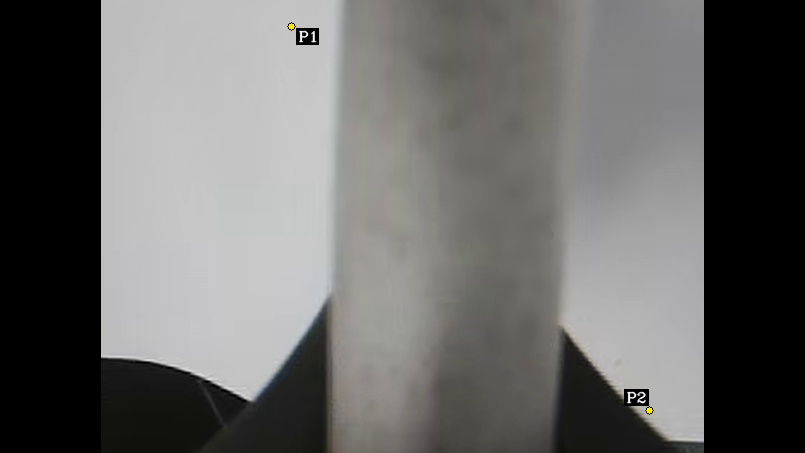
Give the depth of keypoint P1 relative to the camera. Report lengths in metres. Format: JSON {"result_m": 0.205}
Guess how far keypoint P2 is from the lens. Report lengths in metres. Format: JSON {"result_m": 0.266}
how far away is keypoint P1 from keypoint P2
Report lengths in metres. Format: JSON {"result_m": 0.161}
